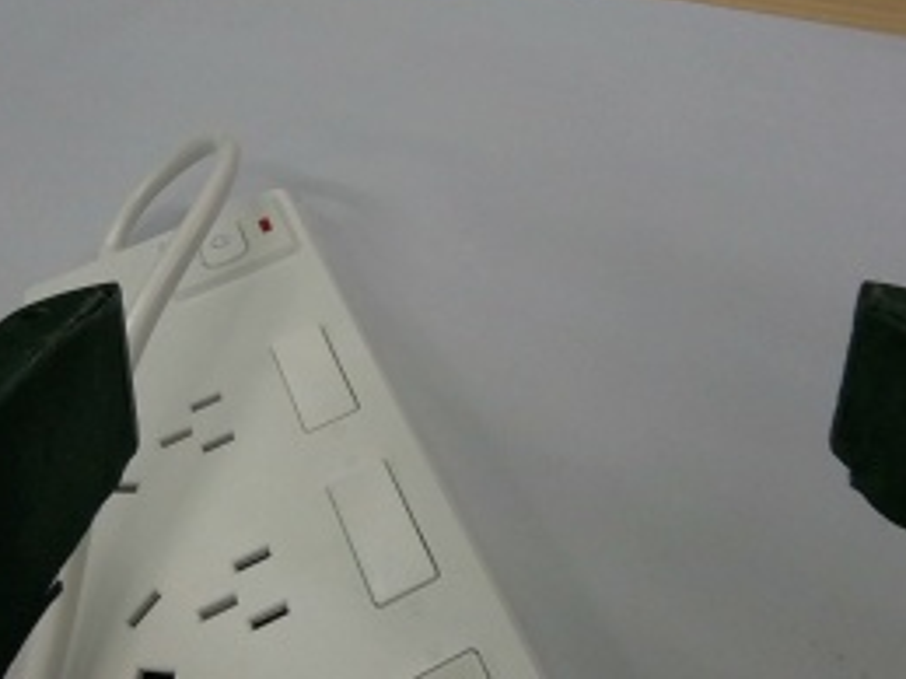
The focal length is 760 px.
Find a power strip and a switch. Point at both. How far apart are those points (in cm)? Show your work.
Power strip: at (285, 565), depth ≈ 15.3 cm
Switch: at (386, 547), depth ≈ 15.2 cm
Offset in the image plane ≈ 2.1 cm
Depth offset = 15.3 - 15.2 = 0.1 cm
Straight-line distance = √(offset in the image plane² + depth offset²) = √(2.1² + 0.1²) = 2.1 cm
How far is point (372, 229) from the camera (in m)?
0.256
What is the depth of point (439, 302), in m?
0.229
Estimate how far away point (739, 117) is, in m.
0.267
